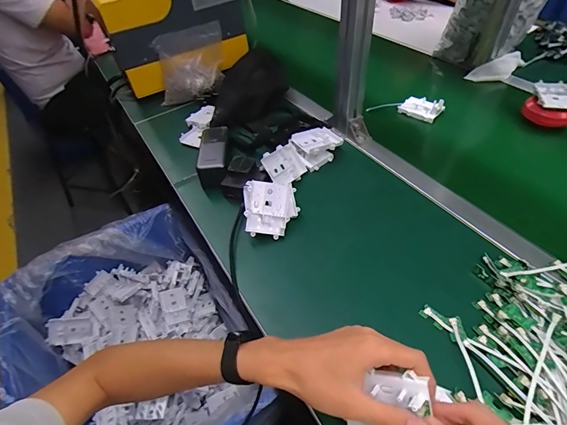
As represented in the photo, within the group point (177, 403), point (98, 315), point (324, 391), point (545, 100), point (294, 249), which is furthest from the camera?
point (98, 315)

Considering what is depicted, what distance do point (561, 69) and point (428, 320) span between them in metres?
0.750

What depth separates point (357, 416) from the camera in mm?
281

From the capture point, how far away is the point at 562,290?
41.3 cm

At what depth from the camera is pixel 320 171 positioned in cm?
61.7

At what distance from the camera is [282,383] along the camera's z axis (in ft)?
0.997

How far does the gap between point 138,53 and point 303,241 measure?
2.166 feet

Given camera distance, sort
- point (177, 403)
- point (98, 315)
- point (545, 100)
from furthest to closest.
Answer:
point (98, 315), point (177, 403), point (545, 100)

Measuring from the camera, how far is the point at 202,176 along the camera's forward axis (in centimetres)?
58.7

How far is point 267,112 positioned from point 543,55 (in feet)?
2.305

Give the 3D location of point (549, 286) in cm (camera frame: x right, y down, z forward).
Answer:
(33.1, 9.1, 42.2)

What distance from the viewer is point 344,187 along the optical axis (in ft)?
1.915

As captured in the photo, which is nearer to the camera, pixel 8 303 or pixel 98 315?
pixel 8 303

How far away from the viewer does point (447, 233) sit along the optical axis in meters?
0.495

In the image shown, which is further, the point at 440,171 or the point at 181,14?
the point at 440,171

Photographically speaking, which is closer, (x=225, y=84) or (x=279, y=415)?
(x=279, y=415)

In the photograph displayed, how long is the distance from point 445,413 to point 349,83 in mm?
507

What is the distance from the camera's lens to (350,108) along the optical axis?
0.636 metres

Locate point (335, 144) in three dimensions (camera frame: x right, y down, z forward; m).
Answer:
(0.098, -0.127, 0.626)

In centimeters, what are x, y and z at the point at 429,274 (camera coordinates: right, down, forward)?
(20.6, 8.8, 47.6)

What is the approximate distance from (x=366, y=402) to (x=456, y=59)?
0.890 metres

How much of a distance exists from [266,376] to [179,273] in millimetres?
597

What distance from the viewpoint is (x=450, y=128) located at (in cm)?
92.7
